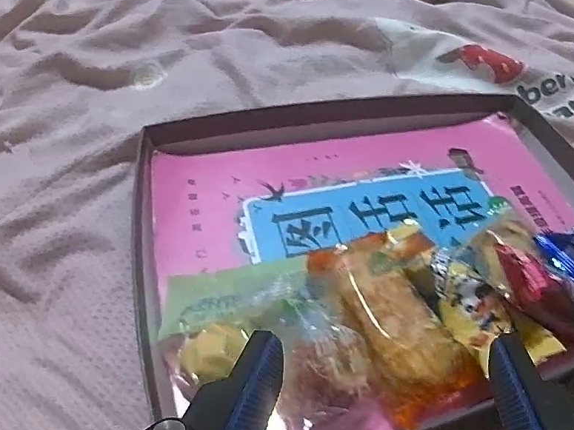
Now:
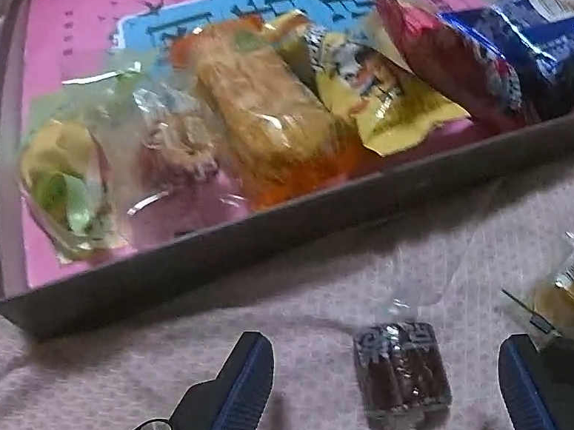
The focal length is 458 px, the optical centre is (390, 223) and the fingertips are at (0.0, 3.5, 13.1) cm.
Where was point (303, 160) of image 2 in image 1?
[435, 383]
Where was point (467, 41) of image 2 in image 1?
[565, 281]
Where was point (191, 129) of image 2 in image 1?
[353, 360]
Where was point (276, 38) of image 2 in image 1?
[403, 259]
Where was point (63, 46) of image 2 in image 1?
[191, 220]
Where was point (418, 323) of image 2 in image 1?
out of view
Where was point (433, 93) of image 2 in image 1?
[537, 328]
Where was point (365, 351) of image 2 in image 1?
out of view
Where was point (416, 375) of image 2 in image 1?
out of view
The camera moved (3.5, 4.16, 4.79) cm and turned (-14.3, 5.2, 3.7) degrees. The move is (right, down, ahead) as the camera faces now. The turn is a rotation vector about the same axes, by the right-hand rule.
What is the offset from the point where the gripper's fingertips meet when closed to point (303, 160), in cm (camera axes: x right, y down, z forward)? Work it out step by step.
Same point in image 1: (435, 383)
Lens distortion: too large to triangulate
Estimated depth ≈ 15.7 cm
Right of the camera = (x − centre x) × depth / focal length = (303 − 390) × 15.7 / 458 = -3.0 cm
Down from the camera = (y − centre y) × depth / focal length = (160 − 223) × 15.7 / 458 = -2.2 cm
Offset = (right, down, depth) − fingertips = (-3.0, -2.2, 15.7) − (0.0, 3.5, 13.1) = (-3.0, -5.7, 2.6) cm
Between the fingers? no
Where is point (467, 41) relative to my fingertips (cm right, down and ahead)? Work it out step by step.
Same point in image 1: (565, 281)
Lens distortion: too large to triangulate
Estimated depth ≈ 16.0 cm
Right of the camera ≈ 2.9 cm
Down from the camera ≈ -6.8 cm
Offset = (right, down, depth) − fingertips = (2.9, -6.8, 16.0) − (0.0, 3.5, 13.1) = (2.9, -10.3, 2.9) cm
Between the fingers? no
